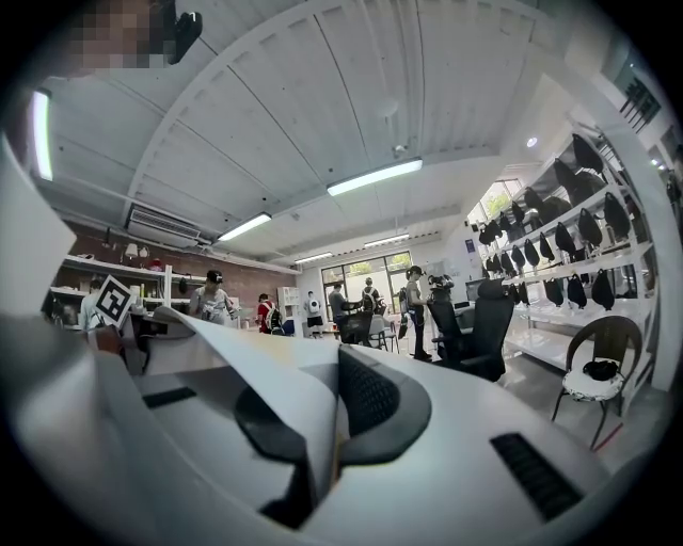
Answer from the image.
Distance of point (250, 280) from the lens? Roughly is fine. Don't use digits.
Four hundred forty-five centimetres.

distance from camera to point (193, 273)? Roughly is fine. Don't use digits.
Two hundred ninety-two centimetres.

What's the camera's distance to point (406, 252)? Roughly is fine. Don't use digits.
Four hundred seventy-six centimetres.

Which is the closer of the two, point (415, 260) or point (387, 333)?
Point (387, 333).

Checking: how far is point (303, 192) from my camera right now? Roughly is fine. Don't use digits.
Two hundred thirty-three centimetres.

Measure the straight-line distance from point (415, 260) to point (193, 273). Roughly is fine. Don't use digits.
Five hundred ninety-five centimetres.

